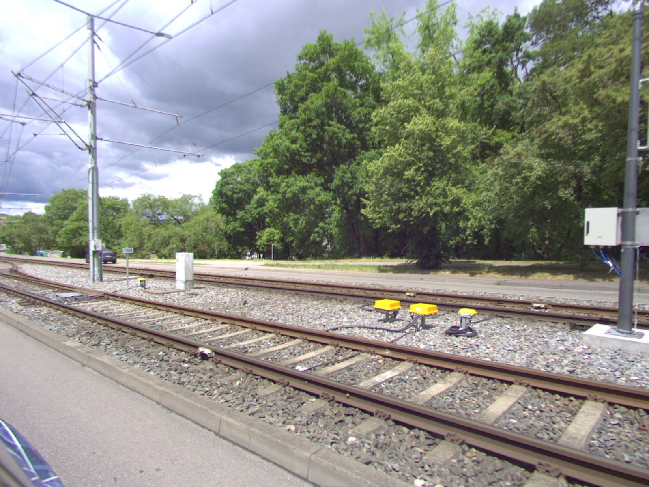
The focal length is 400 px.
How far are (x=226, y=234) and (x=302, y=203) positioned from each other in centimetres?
3568

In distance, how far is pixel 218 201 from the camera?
6448cm

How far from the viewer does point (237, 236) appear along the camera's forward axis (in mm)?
64938

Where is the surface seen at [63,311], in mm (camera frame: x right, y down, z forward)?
(-6077, 1549, 9673)

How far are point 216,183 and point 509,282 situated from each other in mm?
57592

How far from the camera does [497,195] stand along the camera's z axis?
54.5 feet

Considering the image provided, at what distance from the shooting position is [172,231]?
5696 cm

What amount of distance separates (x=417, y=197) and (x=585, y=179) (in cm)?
597

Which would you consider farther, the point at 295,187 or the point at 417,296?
the point at 295,187

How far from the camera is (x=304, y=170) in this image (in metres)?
36.2

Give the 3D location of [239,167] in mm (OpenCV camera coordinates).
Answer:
(-13897, -12099, 67083)

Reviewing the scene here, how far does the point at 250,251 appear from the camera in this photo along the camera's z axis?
66.5 m

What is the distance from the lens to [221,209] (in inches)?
2543

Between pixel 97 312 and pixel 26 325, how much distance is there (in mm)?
2324

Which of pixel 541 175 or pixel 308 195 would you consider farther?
pixel 308 195

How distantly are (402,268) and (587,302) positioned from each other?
1287 centimetres

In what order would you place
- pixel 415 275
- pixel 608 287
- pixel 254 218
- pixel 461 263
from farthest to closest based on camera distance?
pixel 254 218 → pixel 461 263 → pixel 415 275 → pixel 608 287

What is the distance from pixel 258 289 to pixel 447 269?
997 centimetres

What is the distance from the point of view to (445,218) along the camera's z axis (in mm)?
17268

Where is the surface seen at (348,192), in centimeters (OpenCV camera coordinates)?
(172, -352, 2898)

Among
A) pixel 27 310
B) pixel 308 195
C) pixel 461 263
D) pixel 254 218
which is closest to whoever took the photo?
pixel 27 310

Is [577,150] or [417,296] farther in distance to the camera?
[577,150]

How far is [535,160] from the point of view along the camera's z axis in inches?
526
